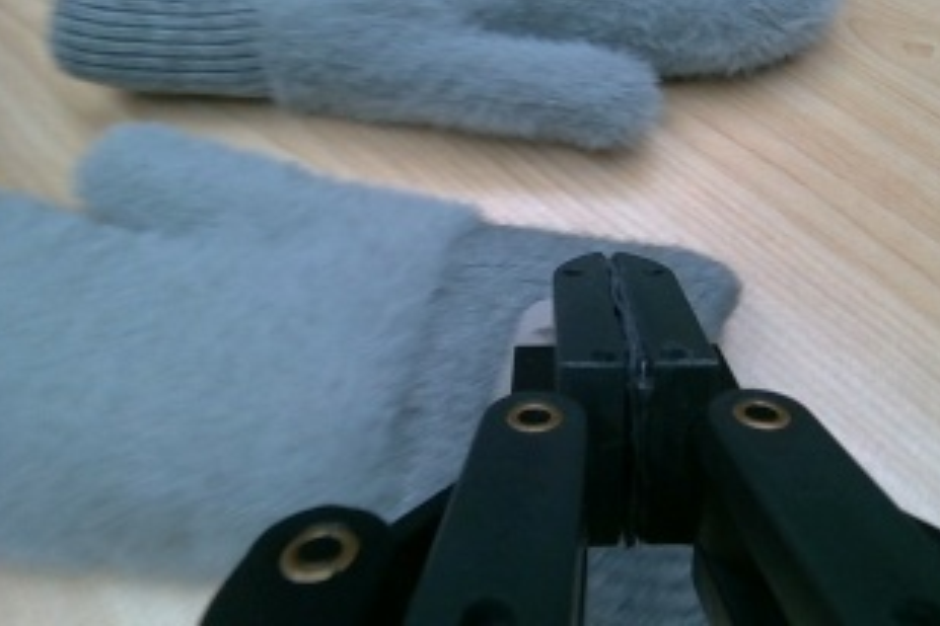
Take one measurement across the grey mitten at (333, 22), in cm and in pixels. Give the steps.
True size ~ 22.1 cm
Edge pixels: (56, 22), (828, 22)
Size in pixels = 828 - 56 = 772 px
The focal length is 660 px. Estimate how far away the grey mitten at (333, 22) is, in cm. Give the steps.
Depth = focal length * true size / size in pixels = 660 * 22.1 / 772 = 18.9 cm
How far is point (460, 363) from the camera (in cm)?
14.2
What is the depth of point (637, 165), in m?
0.191
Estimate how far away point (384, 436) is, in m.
0.129
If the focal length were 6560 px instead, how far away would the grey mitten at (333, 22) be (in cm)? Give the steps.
Depth = focal length * true size / size in pixels = 6560 * 22.1 / 772 = 187.8 cm
